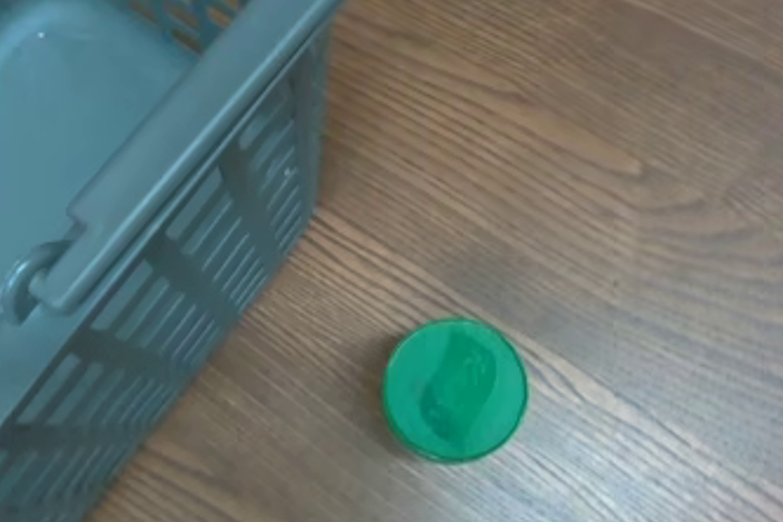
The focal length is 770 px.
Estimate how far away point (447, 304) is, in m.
0.438
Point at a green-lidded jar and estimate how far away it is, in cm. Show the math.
Location: (457, 375)
Opposite edges: (456, 318), (456, 462)
Size in pixels = 462 - 318 = 144 px
True size ≈ 6.5 cm
Distance from the camera = focal length * true size / size in pixels = 770 * 6.5 / 144 = 34.8 cm
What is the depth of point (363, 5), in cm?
47.5
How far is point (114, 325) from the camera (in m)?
0.246
